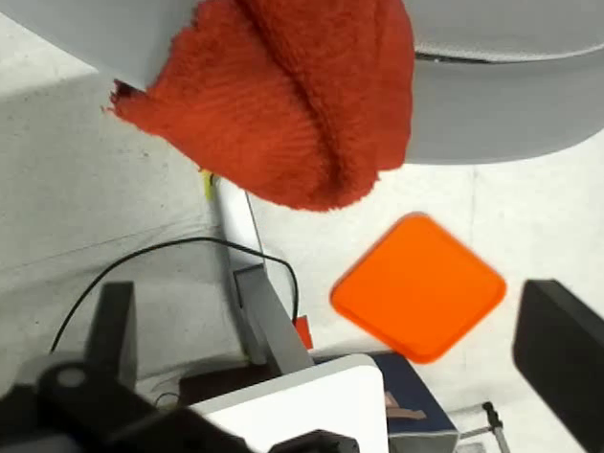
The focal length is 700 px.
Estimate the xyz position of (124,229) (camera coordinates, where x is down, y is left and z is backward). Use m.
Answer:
(0.005, 0.345, -1.334)

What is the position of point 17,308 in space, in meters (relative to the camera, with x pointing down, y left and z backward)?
(0.165, 0.568, -1.342)

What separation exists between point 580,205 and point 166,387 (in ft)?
3.435

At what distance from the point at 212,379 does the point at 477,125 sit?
129.5 cm

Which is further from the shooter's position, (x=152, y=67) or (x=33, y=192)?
(x=33, y=192)

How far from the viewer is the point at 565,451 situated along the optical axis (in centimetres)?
228.0

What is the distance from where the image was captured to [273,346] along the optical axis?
3.916 feet

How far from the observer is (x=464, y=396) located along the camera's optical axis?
1.974m

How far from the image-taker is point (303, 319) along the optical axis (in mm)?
1600

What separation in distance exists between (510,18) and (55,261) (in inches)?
44.58

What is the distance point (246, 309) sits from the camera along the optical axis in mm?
1369

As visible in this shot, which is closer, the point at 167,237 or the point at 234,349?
the point at 167,237

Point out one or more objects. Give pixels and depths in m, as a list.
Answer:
- orange square [418, 286]: 1.687 m
- towel [302, 41]: 0.263 m

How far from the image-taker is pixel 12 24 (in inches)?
43.07

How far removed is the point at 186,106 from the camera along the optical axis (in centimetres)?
25.6

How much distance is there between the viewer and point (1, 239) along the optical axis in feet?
4.121

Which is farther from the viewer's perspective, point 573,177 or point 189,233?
point 573,177

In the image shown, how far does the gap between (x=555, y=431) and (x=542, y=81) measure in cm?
207.6
